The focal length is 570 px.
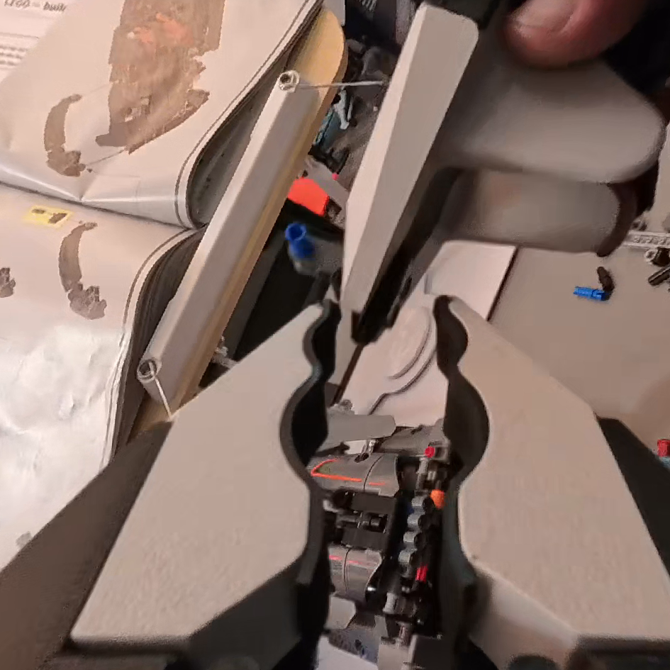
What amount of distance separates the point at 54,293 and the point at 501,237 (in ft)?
0.942

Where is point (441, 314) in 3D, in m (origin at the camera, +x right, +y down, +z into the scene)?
(0.026, -0.004, 0.133)

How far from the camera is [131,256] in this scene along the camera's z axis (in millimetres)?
338

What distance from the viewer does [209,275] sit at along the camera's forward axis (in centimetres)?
33.8

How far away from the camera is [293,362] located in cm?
10.9

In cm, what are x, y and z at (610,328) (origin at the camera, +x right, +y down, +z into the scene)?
(14.1, -0.3, 27.8)

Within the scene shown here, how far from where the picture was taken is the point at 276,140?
354 mm

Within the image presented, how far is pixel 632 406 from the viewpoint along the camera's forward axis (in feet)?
0.807

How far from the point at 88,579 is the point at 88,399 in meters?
0.287

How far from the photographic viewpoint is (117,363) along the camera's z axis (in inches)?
12.88

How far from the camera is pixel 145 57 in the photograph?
0.412m

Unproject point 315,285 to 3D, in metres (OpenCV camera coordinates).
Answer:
(-0.040, -0.122, 1.485)

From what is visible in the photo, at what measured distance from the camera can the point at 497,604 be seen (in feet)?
0.211

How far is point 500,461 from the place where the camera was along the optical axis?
8.2 centimetres
